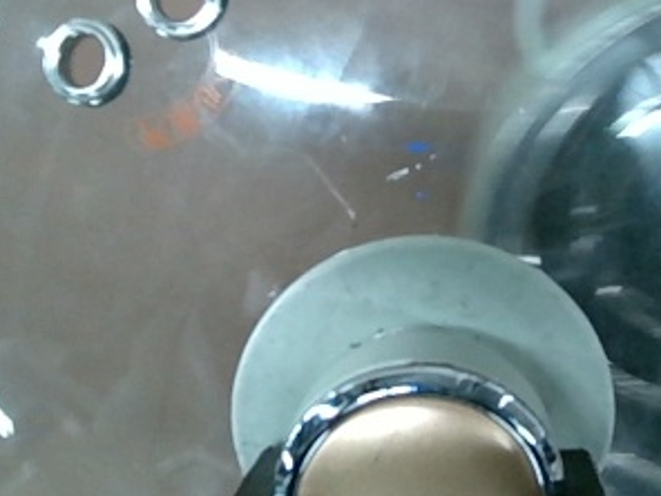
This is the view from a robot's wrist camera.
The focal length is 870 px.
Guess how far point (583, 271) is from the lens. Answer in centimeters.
22.7
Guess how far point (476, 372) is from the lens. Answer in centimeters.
13.7
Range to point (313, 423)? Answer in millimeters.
139
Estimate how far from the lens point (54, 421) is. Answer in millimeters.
232
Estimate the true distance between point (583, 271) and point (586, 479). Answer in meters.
0.093
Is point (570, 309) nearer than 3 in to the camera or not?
nope
